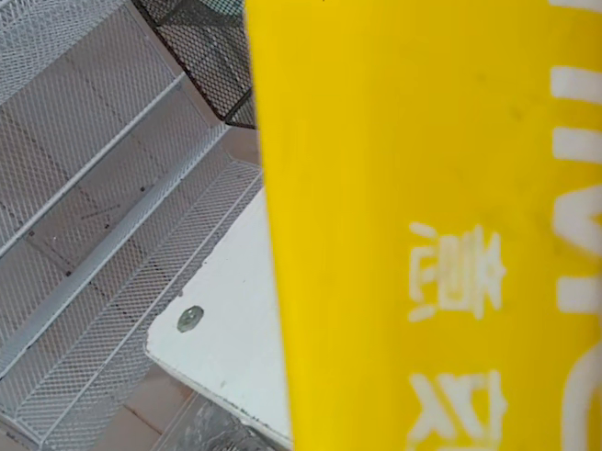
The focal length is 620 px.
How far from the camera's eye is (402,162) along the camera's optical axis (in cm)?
6.1

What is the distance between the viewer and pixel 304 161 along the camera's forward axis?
0.213 feet

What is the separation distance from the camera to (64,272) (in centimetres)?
65.7

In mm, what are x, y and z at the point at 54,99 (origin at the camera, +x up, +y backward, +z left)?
(112, -636, 216)

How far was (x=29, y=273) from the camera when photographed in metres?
0.638

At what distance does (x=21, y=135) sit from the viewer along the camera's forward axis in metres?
0.626

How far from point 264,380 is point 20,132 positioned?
1.521 feet

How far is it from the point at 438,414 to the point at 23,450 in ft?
2.333

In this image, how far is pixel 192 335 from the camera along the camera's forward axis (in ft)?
0.920

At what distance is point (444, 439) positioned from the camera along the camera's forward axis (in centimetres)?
6.3

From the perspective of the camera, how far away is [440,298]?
6.2cm

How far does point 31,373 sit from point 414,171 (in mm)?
593

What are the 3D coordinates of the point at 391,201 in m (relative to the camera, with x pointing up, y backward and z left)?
(0.002, -0.062, -0.009)

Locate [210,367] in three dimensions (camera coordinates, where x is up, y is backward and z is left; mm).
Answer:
(-51, -264, 32)

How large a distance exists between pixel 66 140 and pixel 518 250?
641 mm

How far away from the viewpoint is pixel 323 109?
0.063 meters
